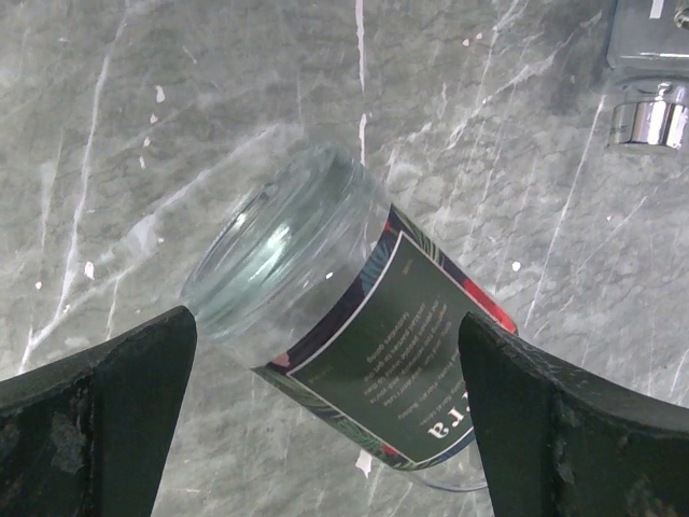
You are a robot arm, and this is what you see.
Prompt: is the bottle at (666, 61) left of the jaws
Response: no

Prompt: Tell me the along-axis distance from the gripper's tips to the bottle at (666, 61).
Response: approximately 135 mm

